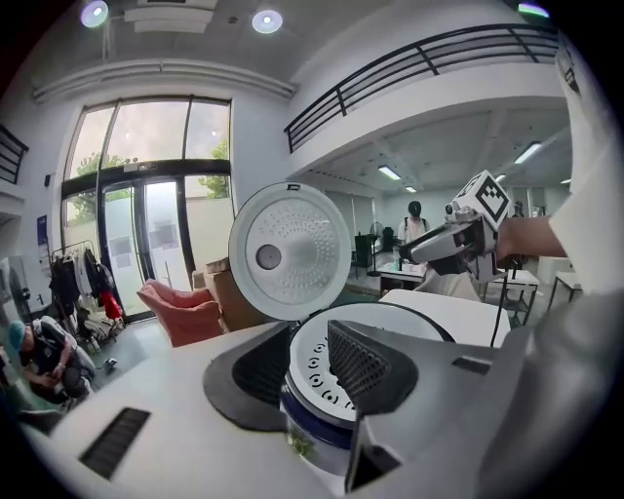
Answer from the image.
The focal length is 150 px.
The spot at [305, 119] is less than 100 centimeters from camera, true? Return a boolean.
false

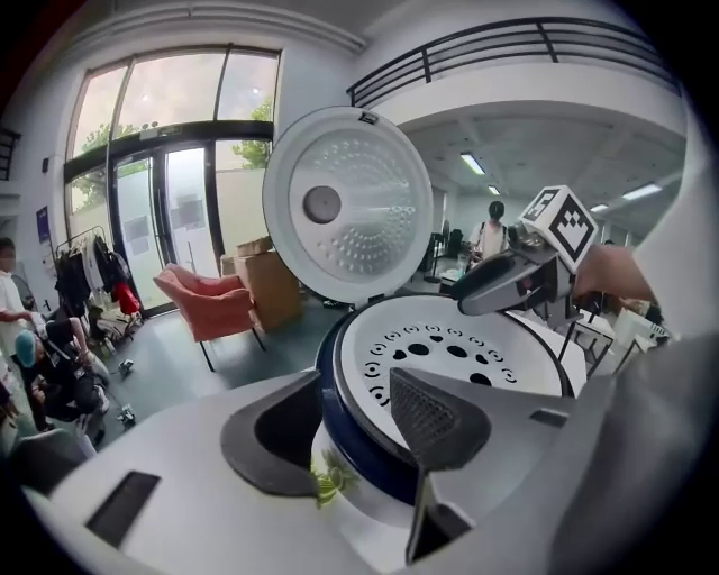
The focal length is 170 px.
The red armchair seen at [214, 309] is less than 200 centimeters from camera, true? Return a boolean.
true

